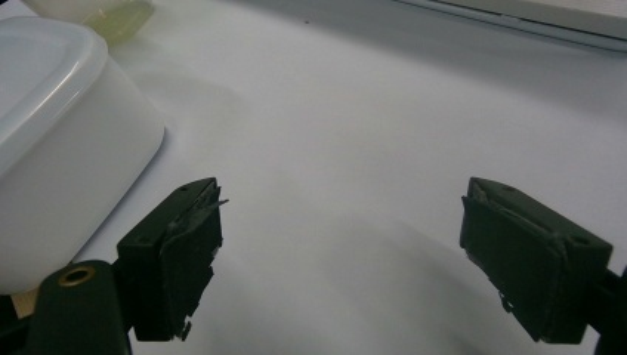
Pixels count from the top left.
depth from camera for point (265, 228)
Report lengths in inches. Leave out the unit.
6
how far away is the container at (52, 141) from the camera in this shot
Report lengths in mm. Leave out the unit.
130
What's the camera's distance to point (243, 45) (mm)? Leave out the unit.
227
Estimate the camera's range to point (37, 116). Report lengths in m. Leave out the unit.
0.12
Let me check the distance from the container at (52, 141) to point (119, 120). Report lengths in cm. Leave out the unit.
3
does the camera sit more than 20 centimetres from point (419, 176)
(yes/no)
No.
